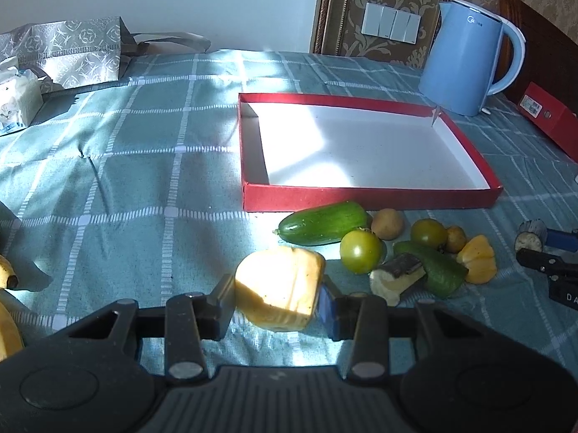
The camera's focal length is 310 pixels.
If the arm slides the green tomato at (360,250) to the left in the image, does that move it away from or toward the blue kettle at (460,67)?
Away from.

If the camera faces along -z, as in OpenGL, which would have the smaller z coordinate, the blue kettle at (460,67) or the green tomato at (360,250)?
The blue kettle.

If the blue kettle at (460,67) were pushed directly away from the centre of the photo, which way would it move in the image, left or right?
Right.

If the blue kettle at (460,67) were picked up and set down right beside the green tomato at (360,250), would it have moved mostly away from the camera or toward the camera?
Toward the camera.

